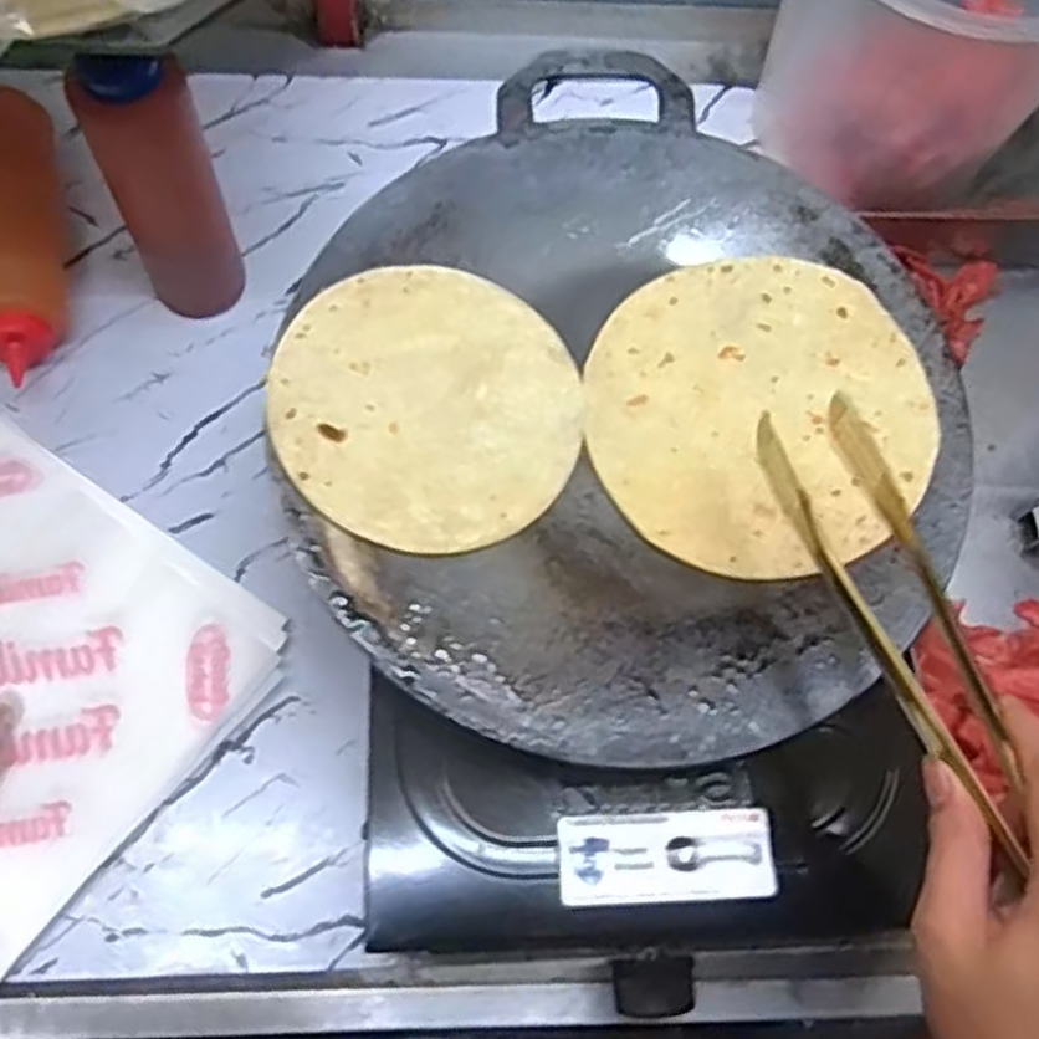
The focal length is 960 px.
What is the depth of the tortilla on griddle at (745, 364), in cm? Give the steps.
Opposite edges: (583, 421), (939, 421)
Real size: about 17.9 cm
Size in pixels = 939 - 583 = 356 px
Depth = focal length * real size / size in pixels = 960 * 17.9 / 356 = 48.3 cm
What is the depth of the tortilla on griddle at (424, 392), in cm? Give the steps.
Opposite edges: (265, 409), (583, 409)
Real size: about 15.5 cm
Size in pixels = 583 - 265 = 318 px
Depth = focal length * real size / size in pixels = 960 * 15.5 / 318 = 46.8 cm
